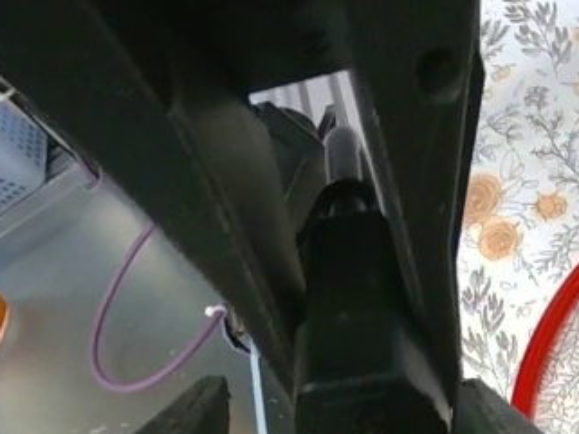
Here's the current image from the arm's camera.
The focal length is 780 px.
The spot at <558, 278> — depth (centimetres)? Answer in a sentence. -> From the viewpoint of this photo, the spot at <558, 278> is 46.2 cm away.
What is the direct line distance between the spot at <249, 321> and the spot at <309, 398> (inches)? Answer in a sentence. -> The distance separating the spot at <249, 321> and the spot at <309, 398> is roughly 0.9 in.
